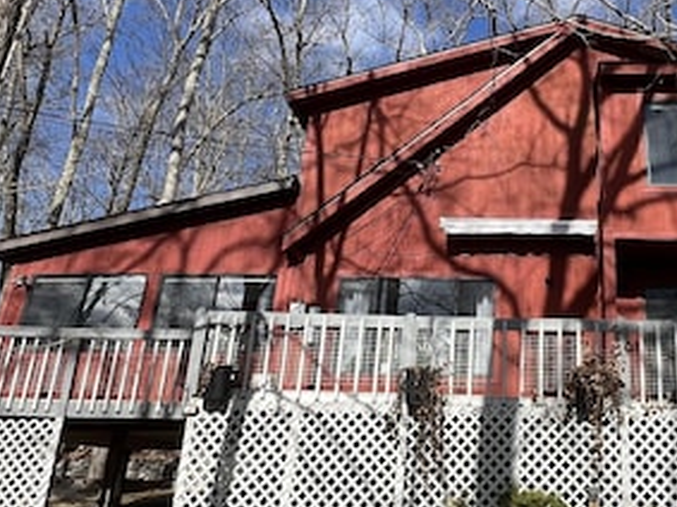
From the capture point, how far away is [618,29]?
13.6 m

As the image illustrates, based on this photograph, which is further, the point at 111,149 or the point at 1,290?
the point at 111,149

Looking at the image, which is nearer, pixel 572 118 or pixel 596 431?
pixel 596 431

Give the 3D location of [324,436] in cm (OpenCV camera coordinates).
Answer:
(-11, 210, 918)

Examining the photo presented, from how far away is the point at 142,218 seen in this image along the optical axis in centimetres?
1450

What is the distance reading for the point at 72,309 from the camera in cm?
1473

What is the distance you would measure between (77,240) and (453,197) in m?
6.83

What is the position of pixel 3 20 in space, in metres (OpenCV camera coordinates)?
(-2.30, -1.65, 5.76)

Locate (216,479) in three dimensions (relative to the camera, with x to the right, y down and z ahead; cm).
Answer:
(-131, 254, 924)

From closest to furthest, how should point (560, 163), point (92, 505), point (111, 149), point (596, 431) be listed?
point (596, 431)
point (560, 163)
point (92, 505)
point (111, 149)

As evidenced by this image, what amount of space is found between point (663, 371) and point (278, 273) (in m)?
7.18

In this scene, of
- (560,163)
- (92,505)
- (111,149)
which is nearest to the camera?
(560,163)

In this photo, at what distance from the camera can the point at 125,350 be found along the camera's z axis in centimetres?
1236

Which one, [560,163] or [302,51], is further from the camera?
[302,51]

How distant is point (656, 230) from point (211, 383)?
729cm

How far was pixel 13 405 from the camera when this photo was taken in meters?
11.1

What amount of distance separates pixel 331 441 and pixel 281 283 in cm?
486

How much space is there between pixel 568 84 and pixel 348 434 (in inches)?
328

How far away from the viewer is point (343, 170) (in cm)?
1465

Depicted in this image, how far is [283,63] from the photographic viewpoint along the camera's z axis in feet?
78.9

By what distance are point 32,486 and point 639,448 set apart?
747 cm

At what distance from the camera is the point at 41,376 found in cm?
1120

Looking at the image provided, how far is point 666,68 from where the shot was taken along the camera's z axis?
12281 mm
